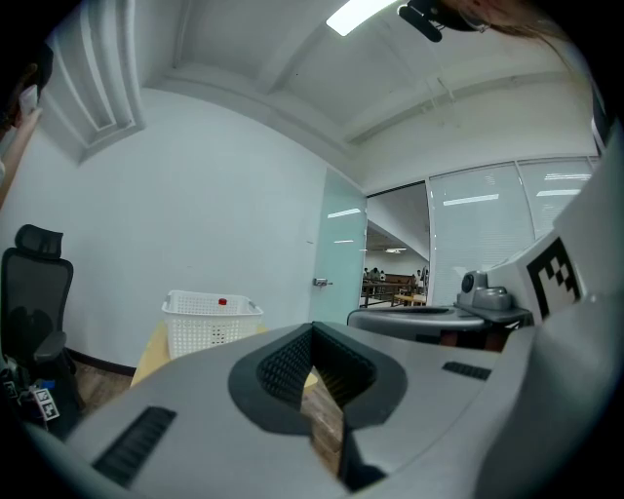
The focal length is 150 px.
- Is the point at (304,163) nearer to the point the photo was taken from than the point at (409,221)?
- Yes
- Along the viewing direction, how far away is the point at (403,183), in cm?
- About 167 cm
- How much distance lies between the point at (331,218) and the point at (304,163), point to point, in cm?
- About 71 cm
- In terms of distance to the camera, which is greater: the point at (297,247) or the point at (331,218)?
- The point at (331,218)
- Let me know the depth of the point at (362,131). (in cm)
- About 183 cm
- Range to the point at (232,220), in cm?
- About 108 cm
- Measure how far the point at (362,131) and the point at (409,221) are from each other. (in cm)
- About 250 cm
